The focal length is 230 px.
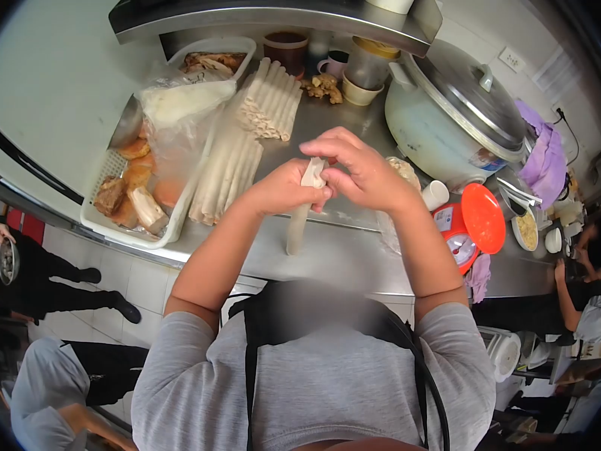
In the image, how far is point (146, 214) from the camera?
1.314 ft

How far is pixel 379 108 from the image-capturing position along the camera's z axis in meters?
0.631

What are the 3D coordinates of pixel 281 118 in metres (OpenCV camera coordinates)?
(-0.048, -0.276, 0.551)

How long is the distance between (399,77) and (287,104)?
1.003ft

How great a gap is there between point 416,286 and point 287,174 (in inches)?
9.98

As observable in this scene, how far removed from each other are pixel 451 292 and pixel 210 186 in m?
0.474

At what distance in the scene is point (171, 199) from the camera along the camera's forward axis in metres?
0.440

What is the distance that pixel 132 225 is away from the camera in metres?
0.439

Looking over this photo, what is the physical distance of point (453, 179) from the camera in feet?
1.681

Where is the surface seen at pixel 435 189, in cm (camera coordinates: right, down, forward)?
(34.5, -9.0, 51.1)

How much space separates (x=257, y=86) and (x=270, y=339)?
523 millimetres

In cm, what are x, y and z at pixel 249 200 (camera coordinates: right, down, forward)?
(-6.0, -2.9, 26.4)

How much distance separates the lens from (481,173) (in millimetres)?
450

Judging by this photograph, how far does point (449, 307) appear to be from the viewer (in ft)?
0.805

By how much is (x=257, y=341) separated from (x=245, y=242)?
0.134 meters

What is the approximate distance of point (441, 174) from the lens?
53.2 cm

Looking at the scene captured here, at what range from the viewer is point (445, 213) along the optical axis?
49.6 cm

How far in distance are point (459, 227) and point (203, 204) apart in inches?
22.61
